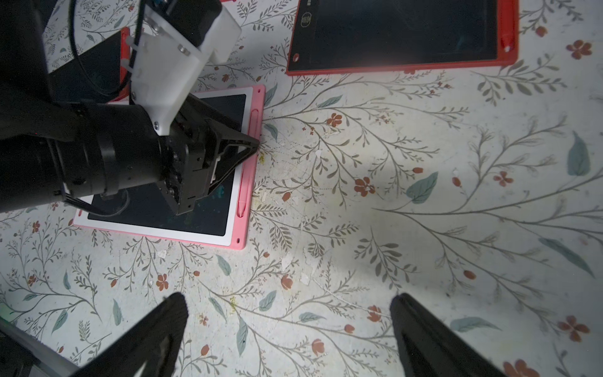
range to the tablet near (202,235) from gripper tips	7.0 in
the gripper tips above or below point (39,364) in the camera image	above
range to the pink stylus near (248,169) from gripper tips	6.7 in
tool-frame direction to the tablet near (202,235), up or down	down
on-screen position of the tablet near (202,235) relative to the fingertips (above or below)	above
